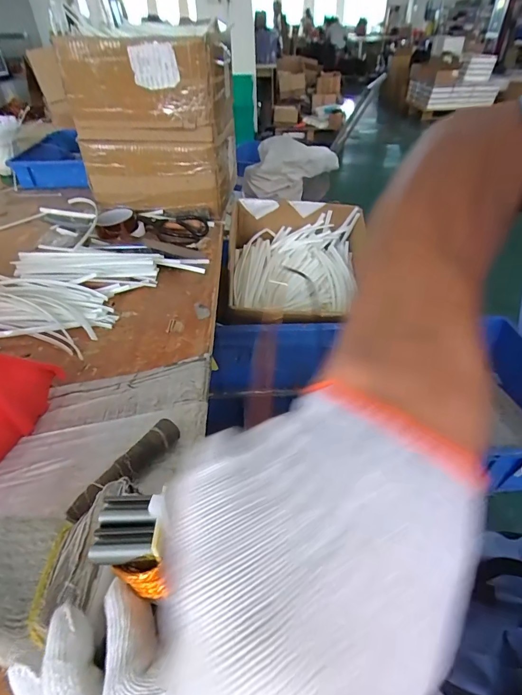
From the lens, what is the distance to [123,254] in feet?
2.490

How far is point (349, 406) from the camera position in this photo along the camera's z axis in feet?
0.436

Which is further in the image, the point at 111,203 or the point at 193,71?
the point at 111,203

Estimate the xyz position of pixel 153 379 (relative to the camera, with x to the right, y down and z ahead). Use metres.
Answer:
(-0.146, 0.044, 0.515)

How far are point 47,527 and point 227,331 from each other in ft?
1.771

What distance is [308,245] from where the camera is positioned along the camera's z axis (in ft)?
3.327

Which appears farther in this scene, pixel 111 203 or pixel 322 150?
pixel 322 150

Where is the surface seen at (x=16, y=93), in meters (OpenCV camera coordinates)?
(-1.023, -1.067, 1.584)

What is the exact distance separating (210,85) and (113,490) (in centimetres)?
89.9

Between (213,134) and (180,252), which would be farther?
(213,134)

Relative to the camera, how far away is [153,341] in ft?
1.930

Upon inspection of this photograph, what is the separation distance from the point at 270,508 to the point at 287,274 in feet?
2.868

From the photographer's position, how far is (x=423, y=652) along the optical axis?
0.323 ft

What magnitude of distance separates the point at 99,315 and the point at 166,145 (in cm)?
53.6

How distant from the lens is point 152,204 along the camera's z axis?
3.298 ft

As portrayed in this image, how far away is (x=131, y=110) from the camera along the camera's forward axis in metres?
0.887

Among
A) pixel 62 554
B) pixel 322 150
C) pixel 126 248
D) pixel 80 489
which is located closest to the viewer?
pixel 62 554

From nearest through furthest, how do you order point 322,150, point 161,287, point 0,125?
point 161,287, point 0,125, point 322,150

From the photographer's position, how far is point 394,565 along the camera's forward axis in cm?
10.3

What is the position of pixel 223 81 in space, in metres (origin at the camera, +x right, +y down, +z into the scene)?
(-0.100, -0.703, 0.999)

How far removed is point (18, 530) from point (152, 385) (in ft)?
0.878

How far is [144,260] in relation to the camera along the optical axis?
0.740m

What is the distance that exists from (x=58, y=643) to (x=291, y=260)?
3.039 ft
